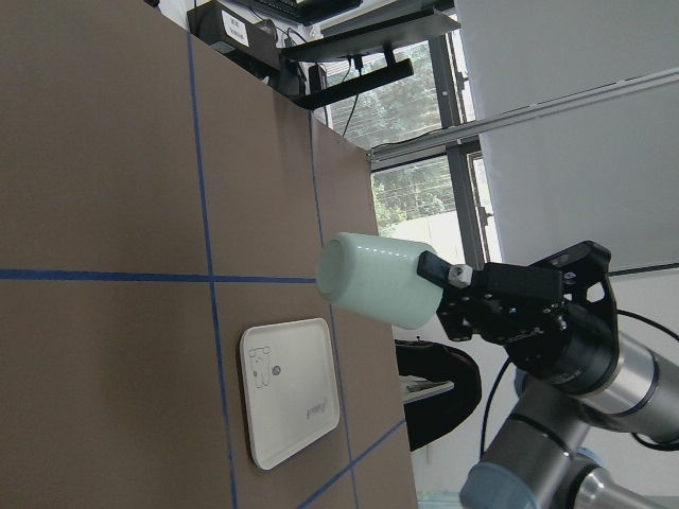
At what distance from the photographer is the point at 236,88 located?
88.6 cm

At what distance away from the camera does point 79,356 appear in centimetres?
52.4

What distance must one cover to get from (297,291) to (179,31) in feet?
1.63

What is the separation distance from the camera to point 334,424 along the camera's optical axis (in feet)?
3.31

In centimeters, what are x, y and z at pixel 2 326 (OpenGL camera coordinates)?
(-31.4, -6.5, -45.7)

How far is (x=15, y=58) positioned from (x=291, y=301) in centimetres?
57.9

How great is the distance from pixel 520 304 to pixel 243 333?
0.51m

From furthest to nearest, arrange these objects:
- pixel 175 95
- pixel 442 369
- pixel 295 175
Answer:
pixel 442 369, pixel 295 175, pixel 175 95

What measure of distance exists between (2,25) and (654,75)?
1.33 meters

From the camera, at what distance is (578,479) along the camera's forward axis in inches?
21.01

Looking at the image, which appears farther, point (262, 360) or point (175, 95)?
point (262, 360)

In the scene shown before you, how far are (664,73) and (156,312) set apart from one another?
1.28 metres

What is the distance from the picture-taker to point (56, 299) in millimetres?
510

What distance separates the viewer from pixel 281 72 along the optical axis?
3.953 feet

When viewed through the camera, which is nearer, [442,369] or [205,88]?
[205,88]

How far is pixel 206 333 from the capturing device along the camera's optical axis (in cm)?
71.2

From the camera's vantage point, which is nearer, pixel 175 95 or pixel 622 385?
pixel 622 385

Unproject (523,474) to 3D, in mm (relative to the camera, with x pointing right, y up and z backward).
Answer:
(193, -229, -515)

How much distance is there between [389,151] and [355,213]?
261 mm

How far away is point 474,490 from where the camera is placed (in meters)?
0.52

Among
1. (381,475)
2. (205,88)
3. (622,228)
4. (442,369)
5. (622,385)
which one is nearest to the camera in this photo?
(622,385)

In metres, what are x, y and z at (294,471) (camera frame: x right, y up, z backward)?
(-0.079, -0.374, -0.858)

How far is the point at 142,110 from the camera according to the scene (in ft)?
2.18
